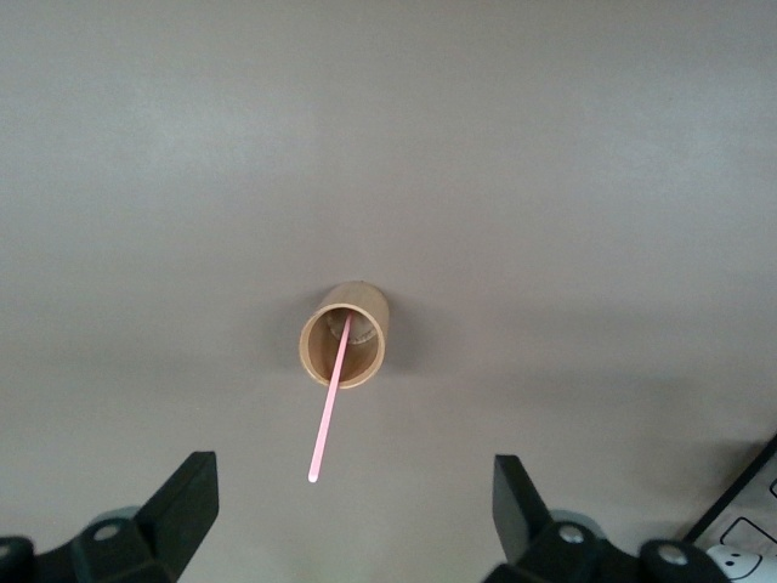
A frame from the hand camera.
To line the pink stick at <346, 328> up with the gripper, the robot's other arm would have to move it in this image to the right.
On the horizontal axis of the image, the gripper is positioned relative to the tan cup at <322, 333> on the right.
